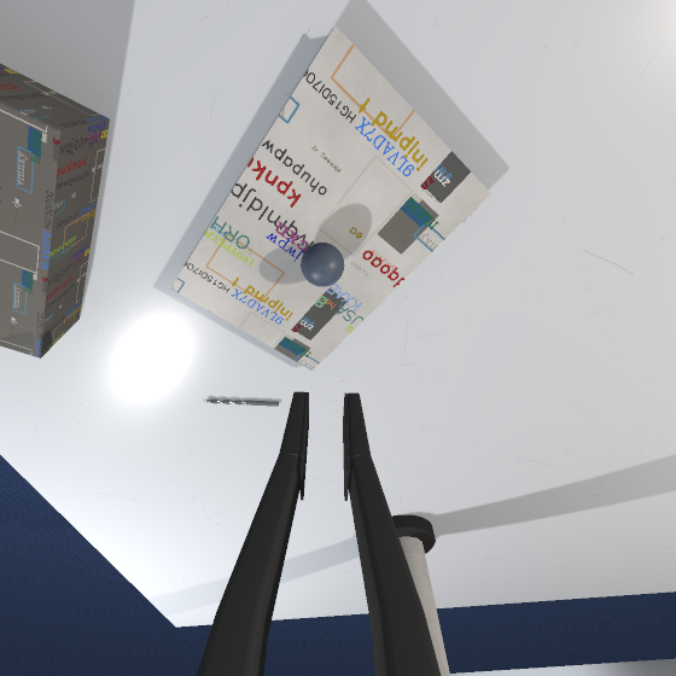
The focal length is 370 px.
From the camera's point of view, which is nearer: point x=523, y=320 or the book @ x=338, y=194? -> the book @ x=338, y=194
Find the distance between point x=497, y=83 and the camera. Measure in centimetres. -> around 21.0 centimetres
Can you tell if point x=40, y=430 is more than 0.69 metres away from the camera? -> no
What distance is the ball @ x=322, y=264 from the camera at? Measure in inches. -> around 9.0 inches
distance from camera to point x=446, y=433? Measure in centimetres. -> around 39.2 centimetres
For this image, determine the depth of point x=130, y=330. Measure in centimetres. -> around 30.1 centimetres
